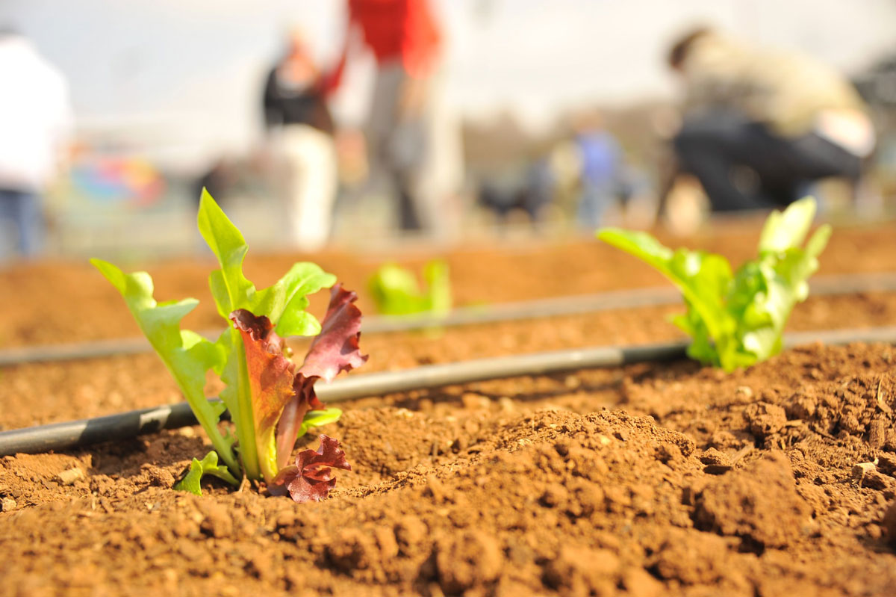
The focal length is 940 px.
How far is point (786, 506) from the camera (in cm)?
32.6
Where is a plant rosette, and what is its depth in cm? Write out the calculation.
Pixel: (254, 364)
Endpoints: (203, 189), (313, 498)
Span in the image = √((313 - 203)² + (498 - 189)²) = 328 px
Real span ≈ 13.0 cm
Distance from the camera = focal length · real span / span in the image = 940 · 13.0 / 328 = 37.3 cm
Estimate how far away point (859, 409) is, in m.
0.40
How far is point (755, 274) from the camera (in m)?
0.47
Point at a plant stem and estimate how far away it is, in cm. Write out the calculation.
Pixel: (246, 416)
Endpoints: (234, 330), (251, 479)
Span in the image = √((251 - 234)² + (479 - 330)²) = 150 px
Real span ≈ 5.9 cm
Distance from the camera = focal length · real span / span in the image = 940 · 5.9 / 150 = 37.0 cm
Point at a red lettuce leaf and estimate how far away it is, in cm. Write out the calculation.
Pixel: (322, 364)
Endpoints: (277, 462), (355, 295)
Span in the image = √((355 - 277)² + (462 - 295)²) = 184 px
Real span ≈ 7.6 cm
Distance from the camera = focal length · real span / span in the image = 940 · 7.6 / 184 = 38.8 cm
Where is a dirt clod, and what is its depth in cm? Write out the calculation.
Pixel: (754, 503)
Endpoints: (695, 509), (802, 499)
Span in the image = √((802 - 695)² + (509 - 499)²) = 107 px
Real span ≈ 3.7 cm
Distance from the camera = focal length · real span / span in the image = 940 · 3.7 / 107 = 32.5 cm
